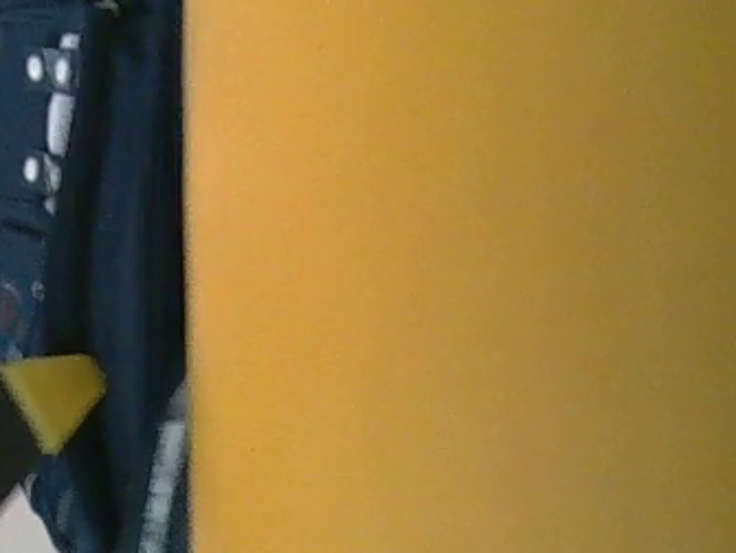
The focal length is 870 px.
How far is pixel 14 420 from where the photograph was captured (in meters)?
0.30

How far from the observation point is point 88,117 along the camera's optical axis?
16.36 inches

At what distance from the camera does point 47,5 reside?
19.07 inches

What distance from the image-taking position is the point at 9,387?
0.979ft

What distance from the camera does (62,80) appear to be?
0.47 metres

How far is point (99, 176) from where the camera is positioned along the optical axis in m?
0.41

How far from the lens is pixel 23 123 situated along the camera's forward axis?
0.51 metres

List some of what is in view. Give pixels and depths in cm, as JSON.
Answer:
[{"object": "bag", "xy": [104, 194], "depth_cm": 40.7}]

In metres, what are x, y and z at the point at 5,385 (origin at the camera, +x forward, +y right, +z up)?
(0.298, -0.128, -0.038)

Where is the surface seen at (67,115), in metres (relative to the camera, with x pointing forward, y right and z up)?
(0.463, -0.164, 0.088)

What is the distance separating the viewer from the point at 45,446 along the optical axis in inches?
11.92
